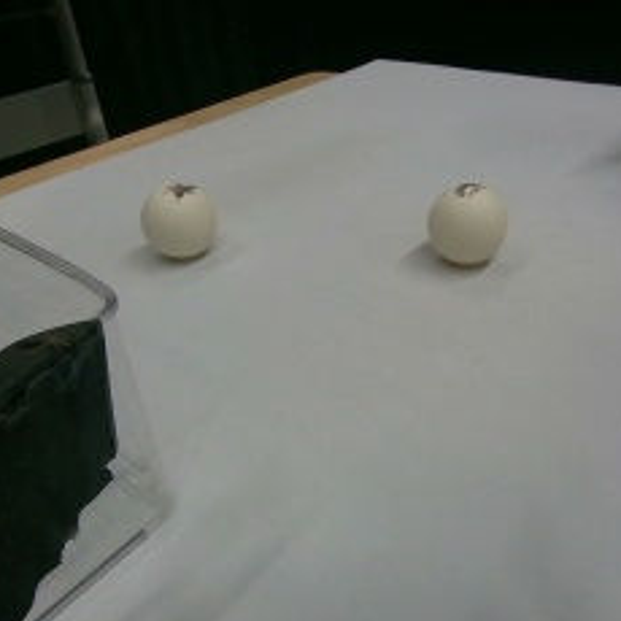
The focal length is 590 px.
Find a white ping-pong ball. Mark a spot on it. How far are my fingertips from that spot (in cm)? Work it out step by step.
Where the fingertips would meet: at (395, 363), depth: about 11.4 cm
White ping-pong ball: at (465, 214), depth: about 28.2 cm
Forward = object depth - fingertip depth = 28.2 - 11.4 = 16.8 cm
Right of the fingertips: about 4.8 cm
Down from the fingertips: about -6.0 cm
Straight-line distance = sqrt(forward^2 + right^2 + down^2) = sqrt(16.8^2 + 4.8^2 + (-6.0)^2) = 18.5 cm
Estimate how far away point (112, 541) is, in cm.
17.4
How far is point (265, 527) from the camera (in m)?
0.18
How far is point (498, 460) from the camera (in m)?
0.20
